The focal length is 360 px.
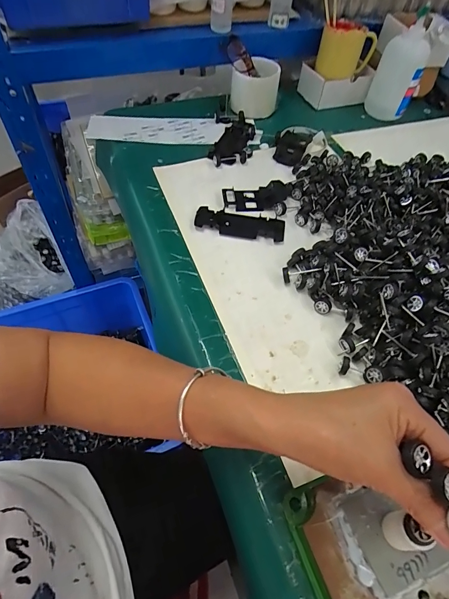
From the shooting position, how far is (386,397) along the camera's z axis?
233 mm

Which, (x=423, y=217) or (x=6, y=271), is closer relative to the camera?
(x=423, y=217)

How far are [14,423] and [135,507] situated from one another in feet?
0.928

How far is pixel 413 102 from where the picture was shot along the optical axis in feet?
2.494

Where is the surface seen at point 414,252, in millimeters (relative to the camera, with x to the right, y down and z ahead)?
(227, -56, 430)

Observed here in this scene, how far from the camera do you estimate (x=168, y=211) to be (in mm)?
515

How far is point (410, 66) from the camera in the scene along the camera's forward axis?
0.638m

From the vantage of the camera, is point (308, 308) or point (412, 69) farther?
point (412, 69)

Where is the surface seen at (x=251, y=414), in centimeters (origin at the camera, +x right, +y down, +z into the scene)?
(1.8, 7.7, 24.2)

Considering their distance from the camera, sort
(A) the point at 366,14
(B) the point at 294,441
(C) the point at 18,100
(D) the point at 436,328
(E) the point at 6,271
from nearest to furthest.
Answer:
(B) the point at 294,441 < (D) the point at 436,328 < (C) the point at 18,100 < (A) the point at 366,14 < (E) the point at 6,271

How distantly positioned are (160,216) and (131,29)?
356 millimetres

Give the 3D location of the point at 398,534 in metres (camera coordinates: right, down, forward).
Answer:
(0.130, 0.176, 0.269)

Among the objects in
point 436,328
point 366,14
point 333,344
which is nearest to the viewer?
point 436,328

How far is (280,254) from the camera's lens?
1.576 feet

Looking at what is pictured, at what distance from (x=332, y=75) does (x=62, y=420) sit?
0.770 metres

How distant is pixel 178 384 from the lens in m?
0.282

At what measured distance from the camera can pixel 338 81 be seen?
69.5 cm

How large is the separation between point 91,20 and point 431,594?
2.646 ft

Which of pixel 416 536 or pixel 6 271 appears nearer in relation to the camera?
pixel 416 536

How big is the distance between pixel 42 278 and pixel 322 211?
0.848 m

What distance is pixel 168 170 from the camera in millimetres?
575

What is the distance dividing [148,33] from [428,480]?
0.744 meters

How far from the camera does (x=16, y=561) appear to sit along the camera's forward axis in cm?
20.3
